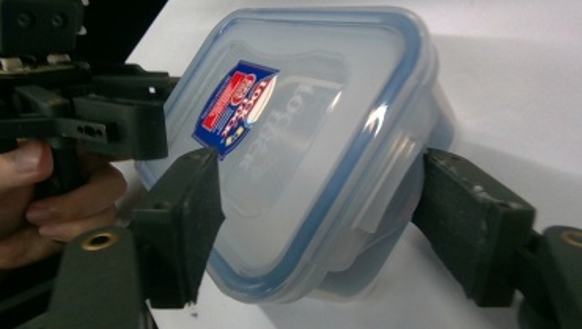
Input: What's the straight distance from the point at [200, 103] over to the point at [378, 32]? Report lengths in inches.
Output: 3.8 inches
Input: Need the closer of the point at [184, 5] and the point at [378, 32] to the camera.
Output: the point at [378, 32]
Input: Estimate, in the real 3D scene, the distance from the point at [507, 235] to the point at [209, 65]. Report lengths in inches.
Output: 5.7 inches
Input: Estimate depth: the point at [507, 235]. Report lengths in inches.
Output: 2.6 inches
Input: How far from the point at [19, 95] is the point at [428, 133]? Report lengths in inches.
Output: 7.2 inches
